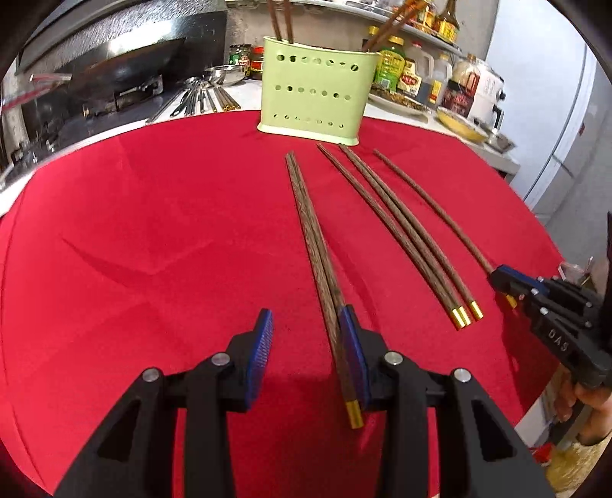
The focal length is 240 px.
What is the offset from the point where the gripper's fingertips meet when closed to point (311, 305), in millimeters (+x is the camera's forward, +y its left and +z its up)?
(12, -4, 6)

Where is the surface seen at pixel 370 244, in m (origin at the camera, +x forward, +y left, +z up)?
(0.180, -0.051, 0.011)

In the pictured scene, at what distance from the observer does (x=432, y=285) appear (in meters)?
0.16

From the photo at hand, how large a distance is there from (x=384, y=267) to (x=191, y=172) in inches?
8.03

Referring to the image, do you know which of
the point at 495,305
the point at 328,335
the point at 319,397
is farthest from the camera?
the point at 495,305

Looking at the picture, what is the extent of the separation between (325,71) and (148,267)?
0.27 meters

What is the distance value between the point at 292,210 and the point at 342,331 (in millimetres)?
109

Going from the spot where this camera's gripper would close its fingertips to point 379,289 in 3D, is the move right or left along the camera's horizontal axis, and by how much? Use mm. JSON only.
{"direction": "right", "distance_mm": 51}

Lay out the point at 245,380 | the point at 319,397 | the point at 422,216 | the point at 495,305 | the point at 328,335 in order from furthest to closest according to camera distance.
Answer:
the point at 422,216 > the point at 495,305 > the point at 328,335 > the point at 319,397 > the point at 245,380

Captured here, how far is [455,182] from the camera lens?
281 mm

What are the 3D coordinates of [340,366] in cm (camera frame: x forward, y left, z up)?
(11.9, -1.9, -5.9)

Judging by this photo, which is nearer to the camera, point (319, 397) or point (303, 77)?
point (319, 397)

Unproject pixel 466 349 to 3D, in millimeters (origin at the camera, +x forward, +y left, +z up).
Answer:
(132, -116, -66)

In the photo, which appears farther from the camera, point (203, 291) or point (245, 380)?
point (203, 291)

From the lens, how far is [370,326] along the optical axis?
0.452 ft

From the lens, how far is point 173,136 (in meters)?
0.26

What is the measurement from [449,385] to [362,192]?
0.19 m

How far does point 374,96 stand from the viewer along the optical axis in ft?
1.55

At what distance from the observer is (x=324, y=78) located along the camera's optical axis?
0.721 feet

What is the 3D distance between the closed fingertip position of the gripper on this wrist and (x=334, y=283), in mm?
32

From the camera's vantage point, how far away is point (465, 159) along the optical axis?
0.36 m

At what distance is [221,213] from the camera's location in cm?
18.0

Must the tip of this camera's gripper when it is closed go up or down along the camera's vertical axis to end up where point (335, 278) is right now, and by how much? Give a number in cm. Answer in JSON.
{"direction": "up", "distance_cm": 2.2}

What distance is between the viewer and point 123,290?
0.414ft

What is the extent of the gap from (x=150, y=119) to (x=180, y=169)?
0.24 meters

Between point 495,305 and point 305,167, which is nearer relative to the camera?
point 495,305

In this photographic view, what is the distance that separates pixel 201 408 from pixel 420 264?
0.17m
